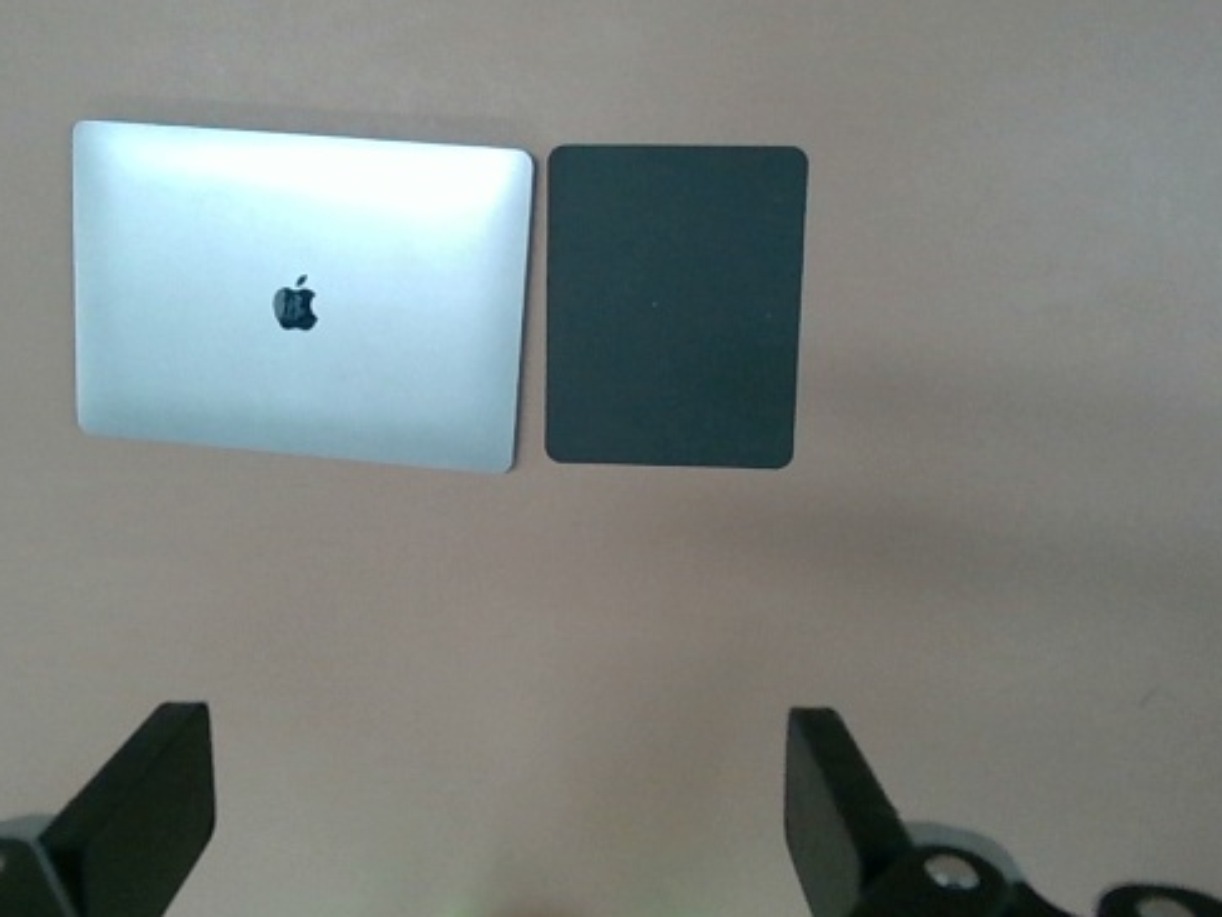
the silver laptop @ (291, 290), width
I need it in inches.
8.2 inches

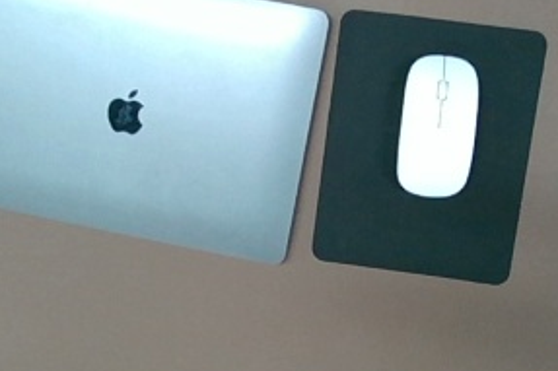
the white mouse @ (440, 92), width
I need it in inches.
2.3 inches

